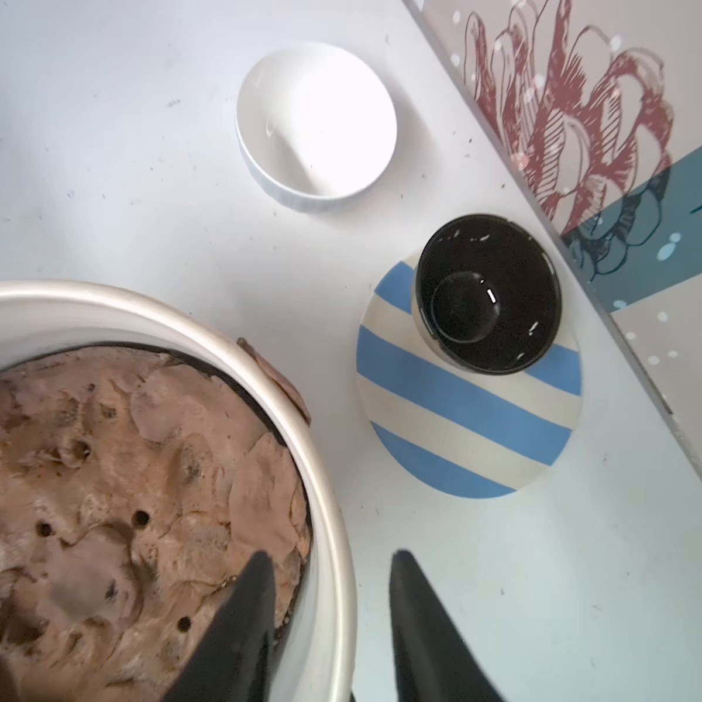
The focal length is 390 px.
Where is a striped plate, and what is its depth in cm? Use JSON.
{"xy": [470, 430], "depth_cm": 32.7}
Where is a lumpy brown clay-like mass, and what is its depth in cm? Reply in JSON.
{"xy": [80, 503], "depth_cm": 17.2}
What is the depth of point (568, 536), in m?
0.332
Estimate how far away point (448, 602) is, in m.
0.305
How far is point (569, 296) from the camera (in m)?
0.374
